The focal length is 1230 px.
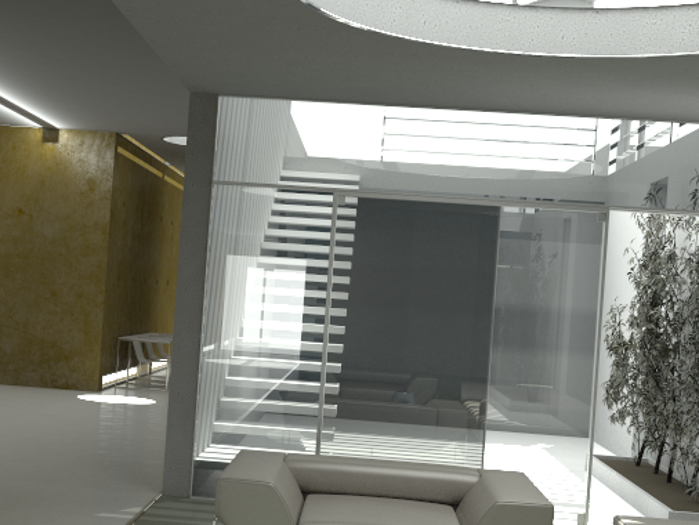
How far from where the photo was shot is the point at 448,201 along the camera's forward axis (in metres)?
8.07

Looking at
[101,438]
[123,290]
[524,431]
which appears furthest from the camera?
[123,290]

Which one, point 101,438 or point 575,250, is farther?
point 101,438

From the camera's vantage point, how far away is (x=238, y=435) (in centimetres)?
811

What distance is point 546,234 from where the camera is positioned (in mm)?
8086

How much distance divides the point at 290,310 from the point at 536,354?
1631 millimetres

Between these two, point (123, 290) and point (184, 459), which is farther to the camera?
point (123, 290)

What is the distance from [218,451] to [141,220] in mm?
9810

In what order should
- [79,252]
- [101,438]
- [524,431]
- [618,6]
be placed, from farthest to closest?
[79,252], [101,438], [524,431], [618,6]

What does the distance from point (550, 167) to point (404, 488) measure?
289 centimetres

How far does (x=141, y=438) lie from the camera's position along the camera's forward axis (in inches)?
432

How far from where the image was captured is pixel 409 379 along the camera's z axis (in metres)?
8.06

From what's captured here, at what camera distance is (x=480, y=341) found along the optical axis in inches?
317

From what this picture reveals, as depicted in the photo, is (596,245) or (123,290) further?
(123,290)

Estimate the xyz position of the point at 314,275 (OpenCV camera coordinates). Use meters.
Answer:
(-0.24, 0.09, 8.14)

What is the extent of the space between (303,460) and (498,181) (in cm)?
280

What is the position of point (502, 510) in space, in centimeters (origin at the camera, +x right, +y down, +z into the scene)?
(66, 107, 533)

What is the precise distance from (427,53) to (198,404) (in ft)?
9.81

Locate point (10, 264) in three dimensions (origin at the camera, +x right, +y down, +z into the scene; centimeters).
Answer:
(-431, 3, 1534)

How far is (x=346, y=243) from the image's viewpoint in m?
8.10

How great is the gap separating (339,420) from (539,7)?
3.10m

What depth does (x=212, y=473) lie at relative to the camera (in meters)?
8.10

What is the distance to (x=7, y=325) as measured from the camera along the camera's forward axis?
15314 mm
